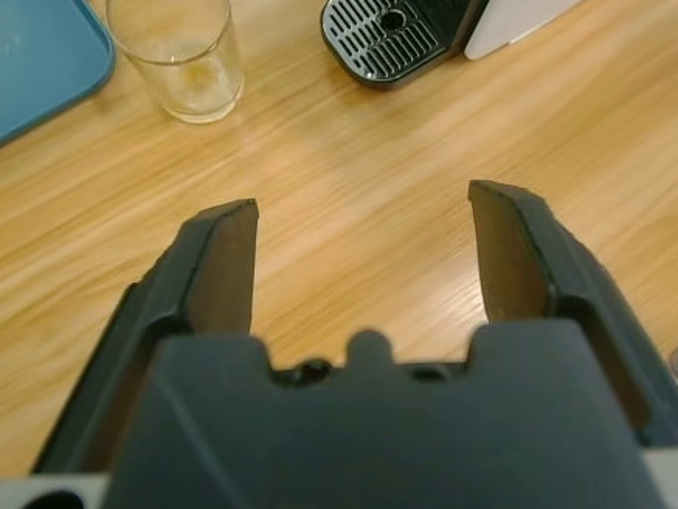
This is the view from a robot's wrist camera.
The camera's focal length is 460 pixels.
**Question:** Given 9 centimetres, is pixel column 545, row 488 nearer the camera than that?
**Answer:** yep

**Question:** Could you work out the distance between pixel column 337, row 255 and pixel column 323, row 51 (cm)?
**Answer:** 16.4 centimetres

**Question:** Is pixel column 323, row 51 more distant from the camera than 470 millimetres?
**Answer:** nope

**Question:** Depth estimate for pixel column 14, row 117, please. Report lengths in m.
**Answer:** 0.335 metres

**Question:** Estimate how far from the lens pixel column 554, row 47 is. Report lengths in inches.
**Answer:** 14.7 inches

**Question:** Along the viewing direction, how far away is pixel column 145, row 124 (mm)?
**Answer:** 342 millimetres

